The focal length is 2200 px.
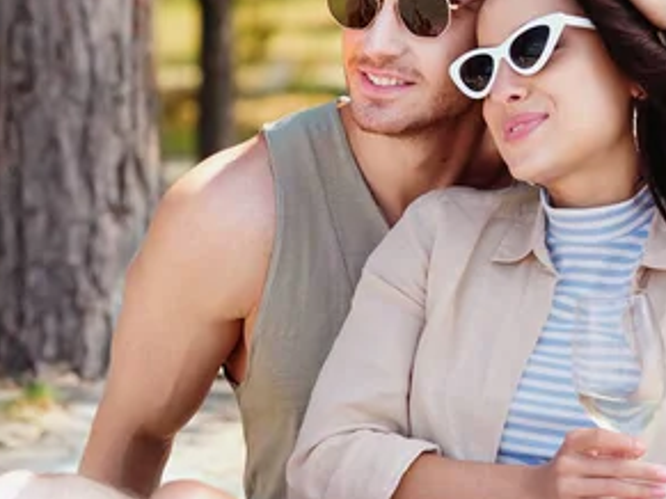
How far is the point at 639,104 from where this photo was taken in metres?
2.70

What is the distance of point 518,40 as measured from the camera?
8.56 feet

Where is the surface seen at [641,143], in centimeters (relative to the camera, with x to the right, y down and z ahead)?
(38, -13, 270)

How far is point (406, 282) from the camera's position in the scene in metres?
2.68

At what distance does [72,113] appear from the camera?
210 inches

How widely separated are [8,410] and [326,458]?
2.67 m

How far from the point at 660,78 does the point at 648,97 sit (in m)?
0.05

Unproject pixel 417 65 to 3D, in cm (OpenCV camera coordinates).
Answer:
(11, -23, 280)

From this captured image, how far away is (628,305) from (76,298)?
3.13m

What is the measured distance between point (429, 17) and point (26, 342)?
284cm

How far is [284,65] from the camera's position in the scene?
13910 mm

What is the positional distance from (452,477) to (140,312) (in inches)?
22.8

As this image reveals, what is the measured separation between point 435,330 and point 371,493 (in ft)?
0.70

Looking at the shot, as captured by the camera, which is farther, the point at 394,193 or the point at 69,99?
the point at 69,99

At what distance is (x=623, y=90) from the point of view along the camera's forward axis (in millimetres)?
2681

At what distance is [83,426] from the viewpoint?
5.06 meters

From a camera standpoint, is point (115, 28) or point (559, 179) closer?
point (559, 179)

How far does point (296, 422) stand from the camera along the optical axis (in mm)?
2922

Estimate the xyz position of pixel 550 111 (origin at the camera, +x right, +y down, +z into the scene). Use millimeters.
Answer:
(259, -165, 2627)

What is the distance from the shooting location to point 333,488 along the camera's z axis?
2.63m
